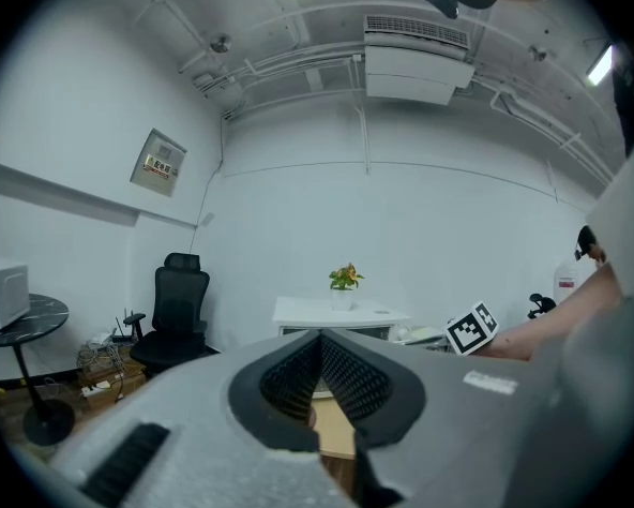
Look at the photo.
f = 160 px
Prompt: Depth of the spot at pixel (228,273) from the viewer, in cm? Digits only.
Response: 151.4

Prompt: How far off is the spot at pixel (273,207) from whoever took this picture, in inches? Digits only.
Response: 57.4

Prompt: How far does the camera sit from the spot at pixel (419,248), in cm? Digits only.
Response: 114.7

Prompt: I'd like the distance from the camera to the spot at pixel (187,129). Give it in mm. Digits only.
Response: 1165

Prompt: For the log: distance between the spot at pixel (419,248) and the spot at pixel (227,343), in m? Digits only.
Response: 2.052

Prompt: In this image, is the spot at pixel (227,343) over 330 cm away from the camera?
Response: No

